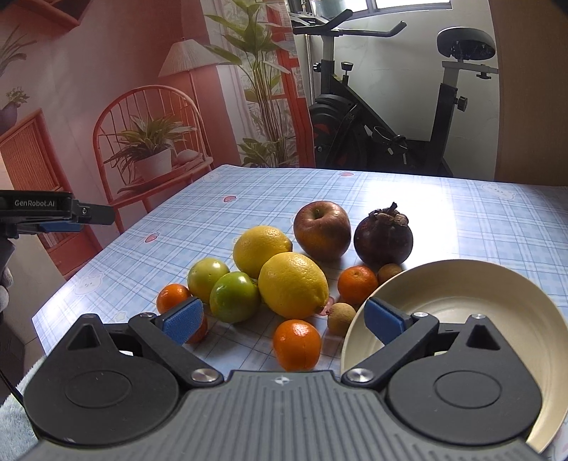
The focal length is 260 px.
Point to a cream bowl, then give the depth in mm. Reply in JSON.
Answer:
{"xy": [462, 294], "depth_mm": 195}

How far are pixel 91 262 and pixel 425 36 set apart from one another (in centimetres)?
140.1

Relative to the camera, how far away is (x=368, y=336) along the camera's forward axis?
0.183m

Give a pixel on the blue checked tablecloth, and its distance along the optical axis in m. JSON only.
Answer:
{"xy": [249, 199], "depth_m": 0.467}

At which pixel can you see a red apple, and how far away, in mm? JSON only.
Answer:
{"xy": [322, 229], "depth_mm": 258}

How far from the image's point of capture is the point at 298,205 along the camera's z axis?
1.344ft

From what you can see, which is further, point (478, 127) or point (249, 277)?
point (478, 127)

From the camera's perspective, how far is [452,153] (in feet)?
3.247

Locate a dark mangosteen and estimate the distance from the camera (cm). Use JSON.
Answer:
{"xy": [383, 235], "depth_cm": 22.9}

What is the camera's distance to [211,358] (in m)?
0.210

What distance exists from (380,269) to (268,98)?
97.6cm

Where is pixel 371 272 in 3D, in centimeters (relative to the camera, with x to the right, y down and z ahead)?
(8.1, 3.2, 22.2)

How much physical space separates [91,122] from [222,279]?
0.811 m

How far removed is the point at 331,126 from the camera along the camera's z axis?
116.0 centimetres

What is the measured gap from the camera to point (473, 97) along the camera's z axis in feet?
2.522

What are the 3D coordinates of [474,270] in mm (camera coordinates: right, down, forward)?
(178, 31, 193)

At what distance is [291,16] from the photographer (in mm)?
896

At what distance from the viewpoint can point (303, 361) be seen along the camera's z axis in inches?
6.66

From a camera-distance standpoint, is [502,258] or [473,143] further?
[473,143]

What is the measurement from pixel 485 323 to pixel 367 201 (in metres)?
0.328
